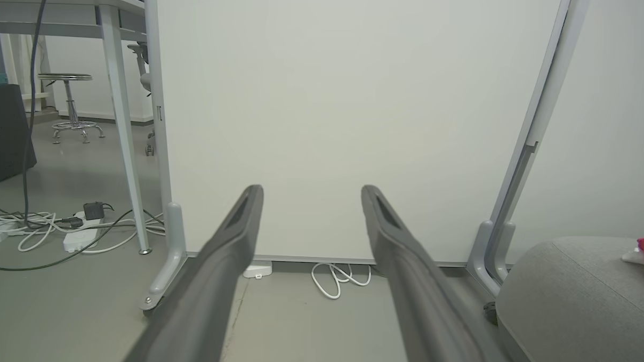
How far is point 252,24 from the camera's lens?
0.59 m

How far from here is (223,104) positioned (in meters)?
0.65

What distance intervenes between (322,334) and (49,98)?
3.88 metres

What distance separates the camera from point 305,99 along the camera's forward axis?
656 millimetres

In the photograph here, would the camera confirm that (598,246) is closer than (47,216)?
Yes

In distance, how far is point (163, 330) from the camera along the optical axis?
5.4 cm

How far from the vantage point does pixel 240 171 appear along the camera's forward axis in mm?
718

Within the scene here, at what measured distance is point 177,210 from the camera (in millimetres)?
744

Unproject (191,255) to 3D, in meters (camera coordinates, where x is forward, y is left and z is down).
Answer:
(0.814, 0.406, 0.232)

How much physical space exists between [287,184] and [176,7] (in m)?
0.50

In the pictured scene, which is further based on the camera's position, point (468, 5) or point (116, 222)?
point (116, 222)

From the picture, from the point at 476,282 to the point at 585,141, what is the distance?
551 millimetres

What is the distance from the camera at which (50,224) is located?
90.2cm

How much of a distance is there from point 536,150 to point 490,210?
0.710 feet

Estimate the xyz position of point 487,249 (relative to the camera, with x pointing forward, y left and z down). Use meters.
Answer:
(0.857, -0.548, 0.228)

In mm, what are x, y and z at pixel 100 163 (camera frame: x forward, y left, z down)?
(1681, 1469, -116)

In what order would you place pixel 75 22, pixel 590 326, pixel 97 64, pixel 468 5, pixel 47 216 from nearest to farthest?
pixel 590 326
pixel 468 5
pixel 75 22
pixel 47 216
pixel 97 64

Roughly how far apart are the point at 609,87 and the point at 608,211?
0.43m

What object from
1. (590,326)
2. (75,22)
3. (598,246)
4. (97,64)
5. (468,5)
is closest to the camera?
(590,326)

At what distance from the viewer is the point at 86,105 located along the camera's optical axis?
287.1 centimetres

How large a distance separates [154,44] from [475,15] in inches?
30.16

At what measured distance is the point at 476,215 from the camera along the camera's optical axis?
0.81 m

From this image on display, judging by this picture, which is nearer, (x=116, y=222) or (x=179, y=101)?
(x=179, y=101)
